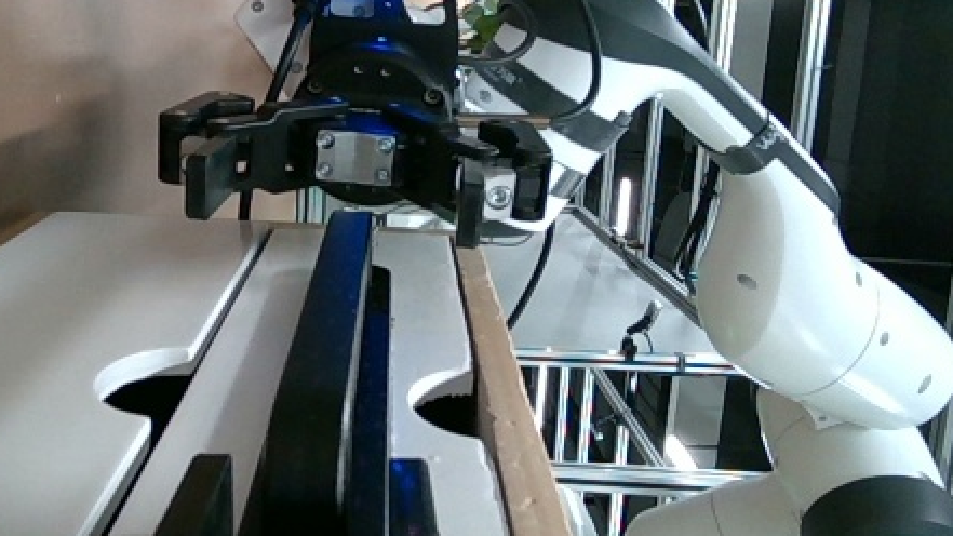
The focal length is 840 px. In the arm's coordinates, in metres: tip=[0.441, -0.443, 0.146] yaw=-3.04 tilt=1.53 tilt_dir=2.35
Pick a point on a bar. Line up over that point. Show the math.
Bar: at (320, 372)
Where the gripper would land: (306, 503)
Error right in the picture ≈ 0.021 m
Error up in the picture ≈ 0.018 m
Picture right, in the arm's axes = (cos(yaw), sin(yaw)) = (cos(-3.04), sin(-3.04)) = (-0.995, -0.101)
Picture up, in the arm's axes = (-sin(yaw), cos(yaw)) = (0.101, -0.995)
Move = error right × picture right + error up × picture up = 0.021 × (-0.995, -0.101) + 0.018 × (0.101, -0.995) = (-0.019, -0.020) m
Target = tip + move = (0.441, -0.443) + (-0.019, -0.020) = (0.422, -0.463) m
Distance to move = √((-0.019)² + (-0.020)²) = 0.028 m
Lined up to begin with (within 0.02 m)? 0.028 ≥ 0.02, so no
